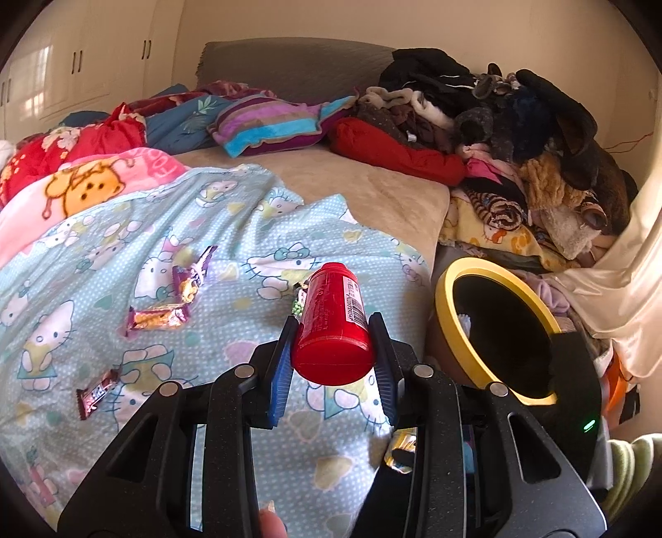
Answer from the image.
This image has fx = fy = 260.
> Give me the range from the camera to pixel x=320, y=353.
9.6 cm
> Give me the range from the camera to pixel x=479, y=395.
6.7 cm
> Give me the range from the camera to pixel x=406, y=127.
83.5 cm
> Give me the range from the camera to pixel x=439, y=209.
67.2 cm
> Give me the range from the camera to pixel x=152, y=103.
83.1 cm
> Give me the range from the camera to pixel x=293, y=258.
34.5 cm
